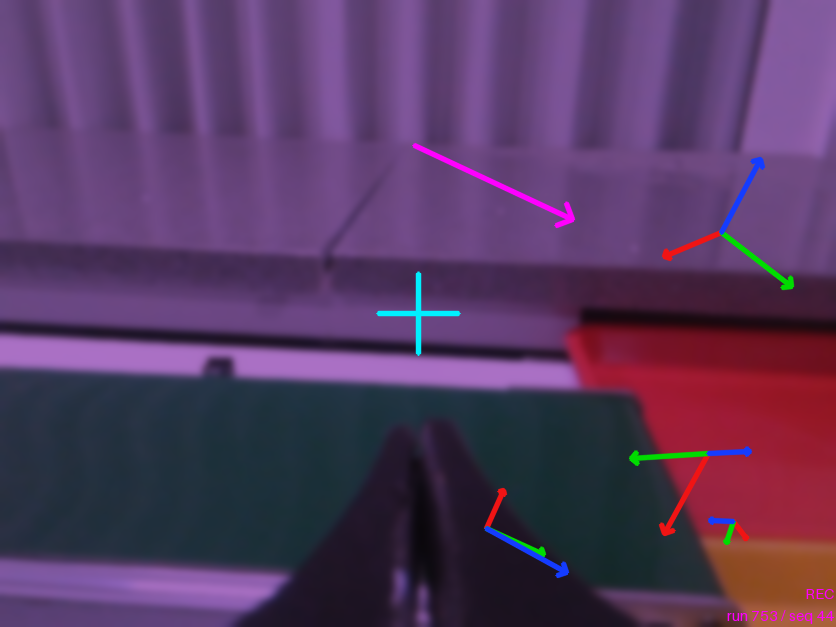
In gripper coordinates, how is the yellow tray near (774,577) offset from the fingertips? Right by 17.6 centimetres, down by 17.4 centimetres, forward by 15.9 centimetres.
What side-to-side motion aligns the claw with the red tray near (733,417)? Right by 23.5 centimetres.
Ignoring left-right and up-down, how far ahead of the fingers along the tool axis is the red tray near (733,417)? ~33.1 centimetres.
